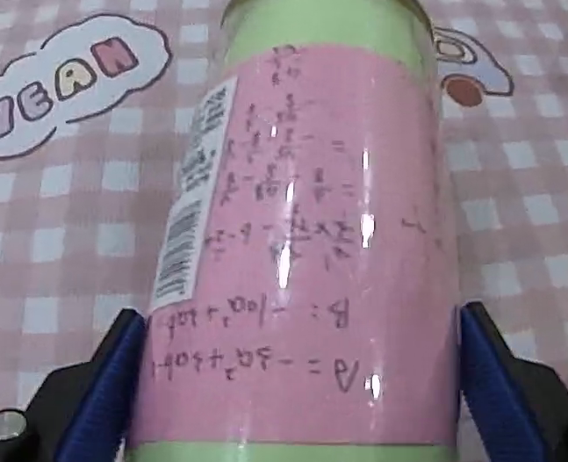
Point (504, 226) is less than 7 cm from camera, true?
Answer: No.
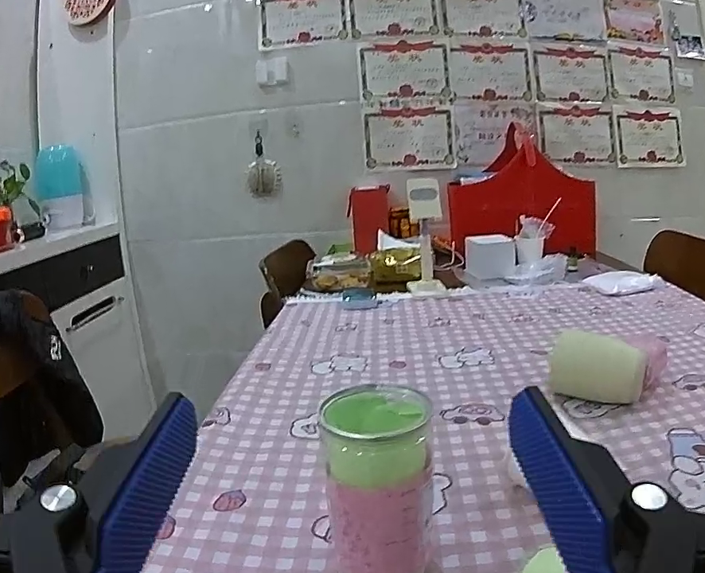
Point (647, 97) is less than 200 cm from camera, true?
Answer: Yes.
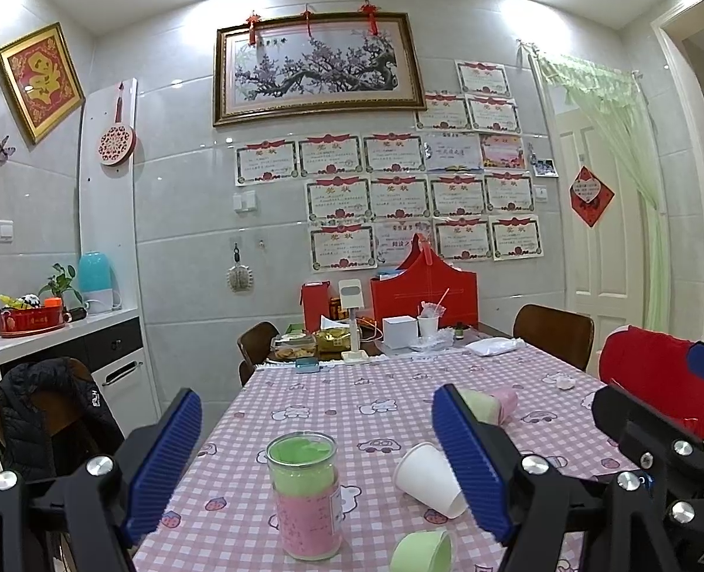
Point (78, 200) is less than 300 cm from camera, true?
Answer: Yes.
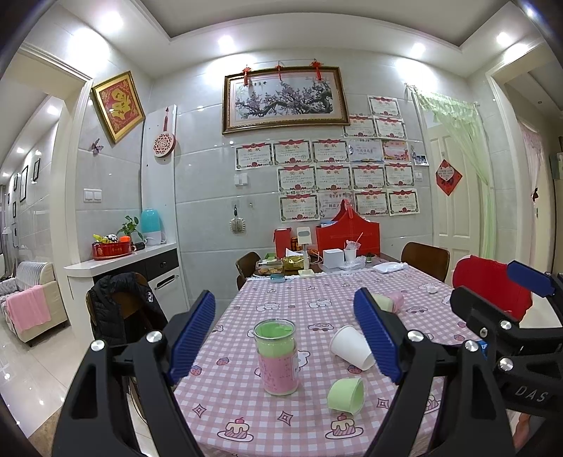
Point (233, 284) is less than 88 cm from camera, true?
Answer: No.
